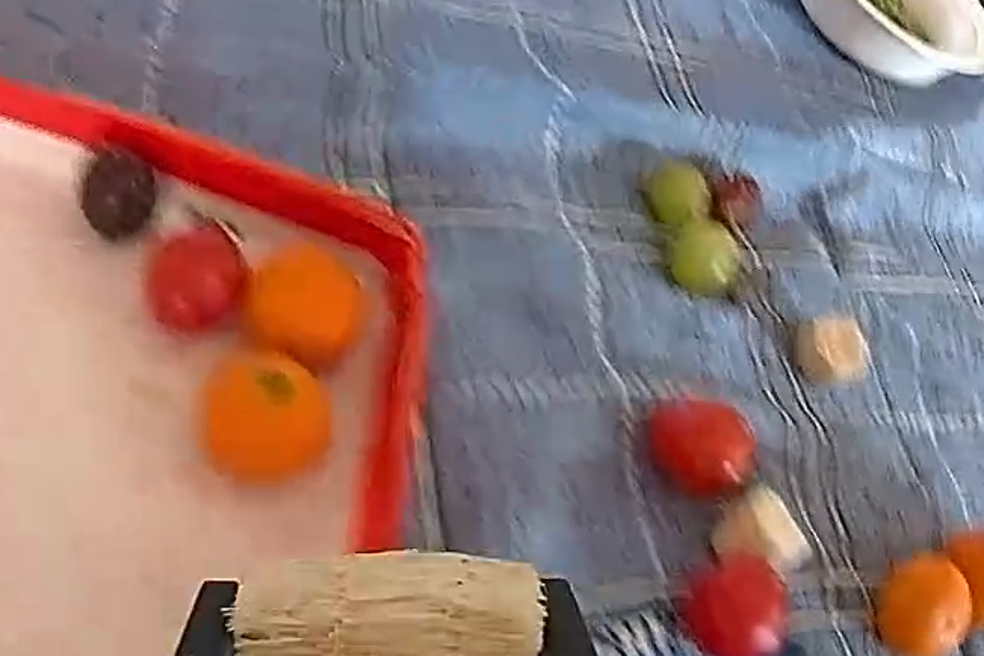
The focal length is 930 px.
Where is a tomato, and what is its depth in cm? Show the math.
Position in the image: (700, 442)
Endpoints: (700, 399), (700, 496)
Size in the image = 496 - 399 = 97 px
True size: about 3.1 cm
Depth = focal length * true size / size in the image = 930 * 3.1 / 97 = 29.7 cm
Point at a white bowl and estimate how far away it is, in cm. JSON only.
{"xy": [943, 40], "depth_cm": 47.8}
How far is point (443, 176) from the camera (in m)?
0.34
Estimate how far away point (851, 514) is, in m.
0.31
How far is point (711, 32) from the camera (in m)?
0.45
